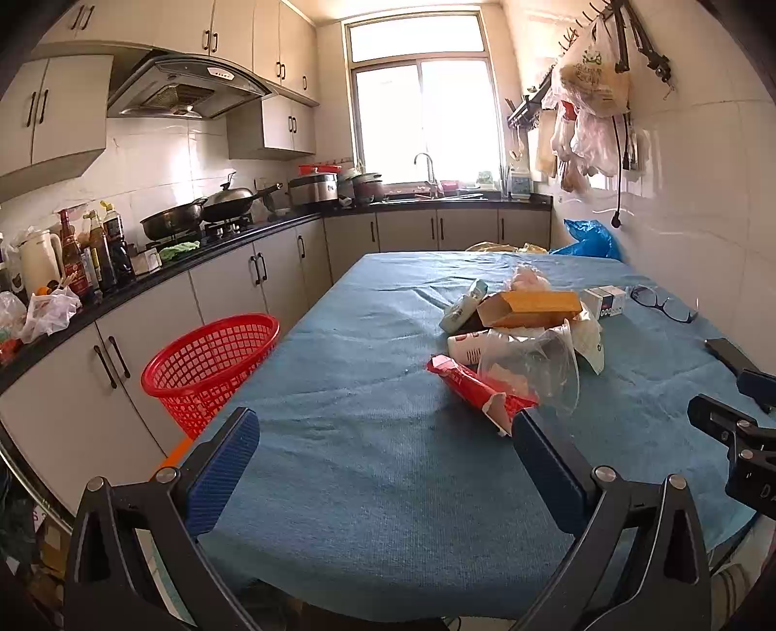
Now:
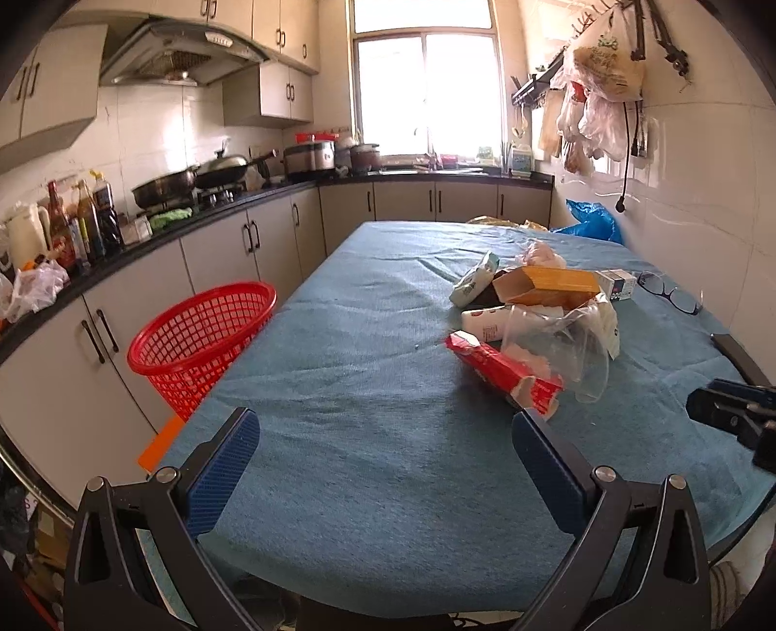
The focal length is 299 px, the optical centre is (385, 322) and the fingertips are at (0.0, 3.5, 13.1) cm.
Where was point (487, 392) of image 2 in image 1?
[469, 410]
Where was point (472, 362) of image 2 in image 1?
[451, 383]
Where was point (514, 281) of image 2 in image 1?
[495, 306]
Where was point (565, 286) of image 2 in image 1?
[544, 308]
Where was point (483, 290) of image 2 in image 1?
[470, 315]
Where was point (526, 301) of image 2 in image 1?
[508, 324]
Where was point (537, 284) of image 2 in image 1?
[515, 307]
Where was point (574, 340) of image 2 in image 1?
[548, 358]
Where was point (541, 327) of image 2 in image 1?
[516, 348]
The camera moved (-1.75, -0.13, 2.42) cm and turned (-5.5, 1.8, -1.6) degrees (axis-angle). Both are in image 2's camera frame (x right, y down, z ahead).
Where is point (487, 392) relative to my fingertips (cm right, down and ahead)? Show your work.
Match in image 1: (469, 410)
Lens distortion: small
Without the rotation = (469, 410) rotated by (5.5, -1.8, 1.6) degrees = (455, 381)
Shift in x = 455 - 487 = -32 px
Pixels from centre = 455 - 385 = 70 px
Depth = (focal length · move right - pixels from centre · move ahead) / shift = (299 · (-1.75) - 70 · 2.42) / (-32) = (-523.25 - 169.4) / (-32) = -692.65 / (-32) = 21.6 cm
Right of the camera ≈ 7.8 cm
Down from the camera ≈ 5.4 cm
Offset = (right, down, depth) - fingertips = (7.8, 5.4, 21.6) - (0.0, 3.5, 13.1) = (7.8, 1.9, 8.5) cm
Between the fingers? no
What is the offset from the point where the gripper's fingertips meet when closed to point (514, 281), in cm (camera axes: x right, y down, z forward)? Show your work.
Match in image 1: (495, 306)
Lens distortion: too large to triangulate
Depth by eye ≈ 23.8 cm
Right of the camera ≈ 11.1 cm
Down from the camera ≈ -3.5 cm
Offset = (right, down, depth) - fingertips = (11.1, -3.5, 23.8) - (0.0, 3.5, 13.1) = (11.1, -7.0, 10.7) cm
Between the fingers? no
